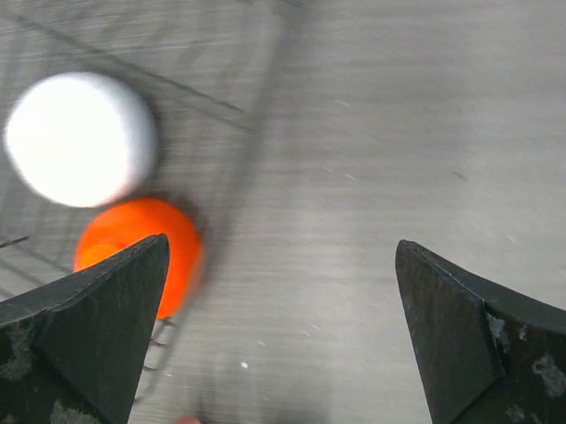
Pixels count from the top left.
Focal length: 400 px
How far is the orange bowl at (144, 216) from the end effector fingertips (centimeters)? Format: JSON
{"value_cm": 20.7}

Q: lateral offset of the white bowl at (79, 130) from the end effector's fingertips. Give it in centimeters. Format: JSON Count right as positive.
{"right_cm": -15.7}

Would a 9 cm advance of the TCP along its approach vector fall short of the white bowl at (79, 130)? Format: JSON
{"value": true}

